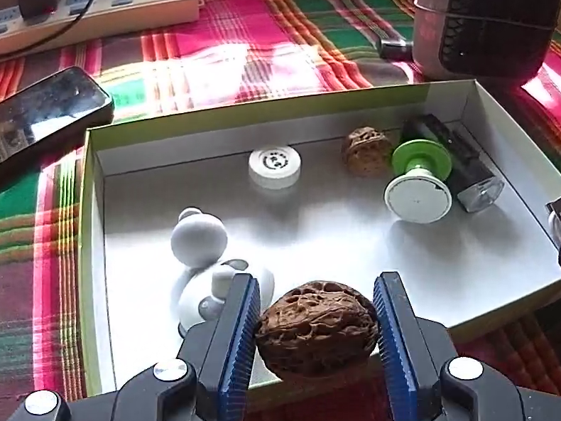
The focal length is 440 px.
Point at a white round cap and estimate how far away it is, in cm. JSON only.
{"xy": [274, 169], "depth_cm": 22.0}
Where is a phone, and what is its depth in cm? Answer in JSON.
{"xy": [6, 139], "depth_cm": 23.1}
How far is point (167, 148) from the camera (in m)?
0.23
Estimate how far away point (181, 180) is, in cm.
23.2
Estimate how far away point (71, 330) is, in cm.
16.6
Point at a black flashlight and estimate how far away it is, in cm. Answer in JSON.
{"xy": [464, 164], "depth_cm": 23.3}
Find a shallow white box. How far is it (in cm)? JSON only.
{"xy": [510, 125], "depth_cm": 24.8}
